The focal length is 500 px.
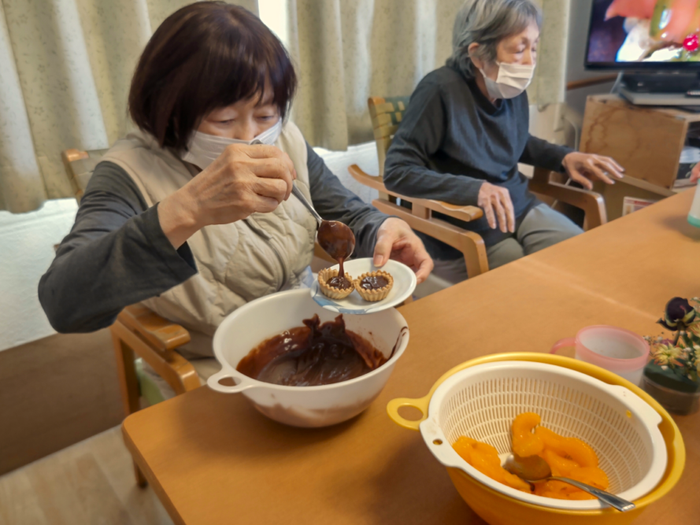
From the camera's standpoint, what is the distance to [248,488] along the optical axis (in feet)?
1.84

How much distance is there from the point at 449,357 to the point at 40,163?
1.47 m

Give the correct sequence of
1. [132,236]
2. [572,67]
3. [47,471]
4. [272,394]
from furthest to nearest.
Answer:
[572,67] > [47,471] > [132,236] > [272,394]

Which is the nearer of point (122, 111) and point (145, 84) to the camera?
point (145, 84)

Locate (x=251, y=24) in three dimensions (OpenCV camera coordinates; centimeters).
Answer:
(-19, -46, 98)

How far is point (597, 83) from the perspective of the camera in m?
2.88

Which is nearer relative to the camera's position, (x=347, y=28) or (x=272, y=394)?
(x=272, y=394)

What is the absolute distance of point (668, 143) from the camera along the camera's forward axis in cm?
221

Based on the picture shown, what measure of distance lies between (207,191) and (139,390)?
2.28ft

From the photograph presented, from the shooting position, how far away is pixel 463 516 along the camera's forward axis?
522mm

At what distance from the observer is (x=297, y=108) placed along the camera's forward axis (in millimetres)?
2009

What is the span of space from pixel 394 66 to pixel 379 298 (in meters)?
1.77

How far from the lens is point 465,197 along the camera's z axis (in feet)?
4.97

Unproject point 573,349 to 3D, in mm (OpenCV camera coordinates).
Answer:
(341, 132, 756)

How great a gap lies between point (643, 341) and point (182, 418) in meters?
0.63

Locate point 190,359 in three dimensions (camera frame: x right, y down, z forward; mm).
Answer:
(-348, 212, 1111)

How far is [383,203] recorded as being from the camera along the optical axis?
184cm

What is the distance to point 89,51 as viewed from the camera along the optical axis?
63.2 inches

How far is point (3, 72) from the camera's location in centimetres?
144

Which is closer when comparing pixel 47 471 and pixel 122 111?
pixel 47 471

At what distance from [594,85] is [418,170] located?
196 cm

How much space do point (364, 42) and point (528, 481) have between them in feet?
6.31

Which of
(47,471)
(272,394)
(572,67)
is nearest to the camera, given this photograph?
(272,394)
